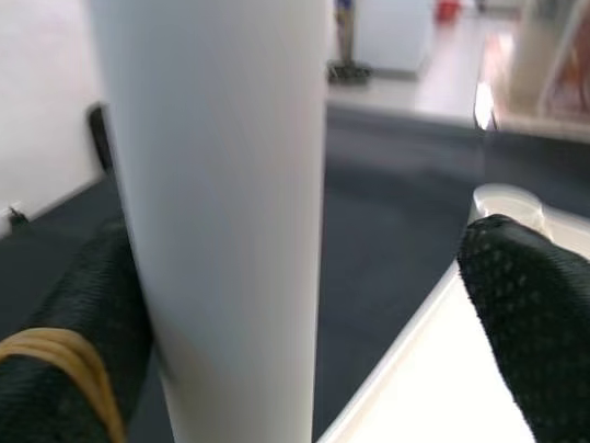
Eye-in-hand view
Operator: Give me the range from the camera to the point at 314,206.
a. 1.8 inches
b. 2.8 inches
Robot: b
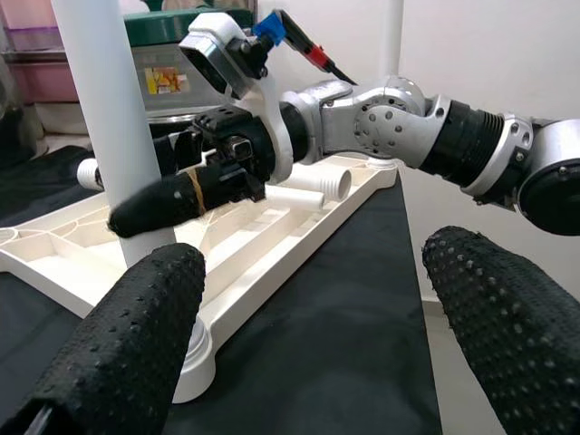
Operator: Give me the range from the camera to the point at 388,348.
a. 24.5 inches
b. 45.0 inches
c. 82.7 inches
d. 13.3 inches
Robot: d
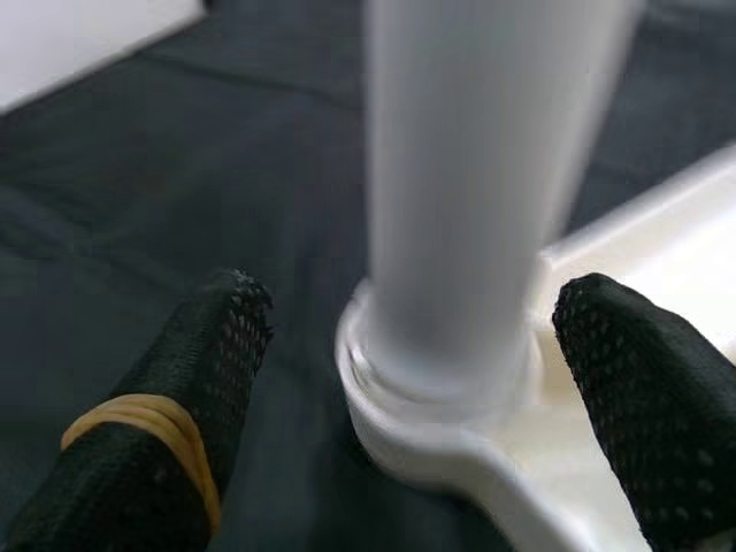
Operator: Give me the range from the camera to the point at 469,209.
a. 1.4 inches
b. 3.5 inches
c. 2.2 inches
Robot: b
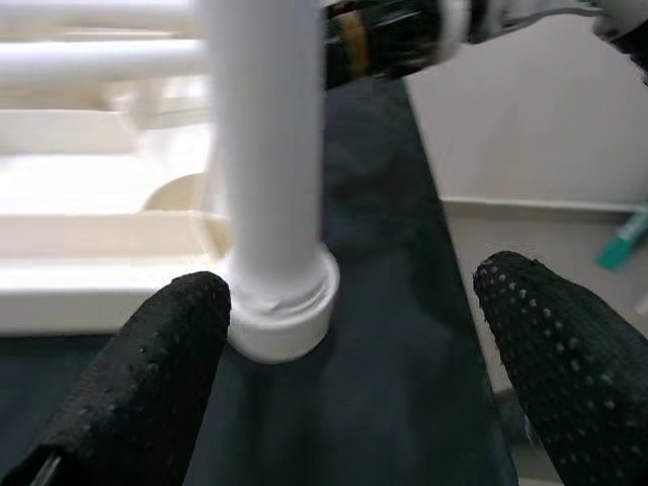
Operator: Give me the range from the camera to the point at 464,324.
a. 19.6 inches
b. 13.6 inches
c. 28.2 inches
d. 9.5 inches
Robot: d
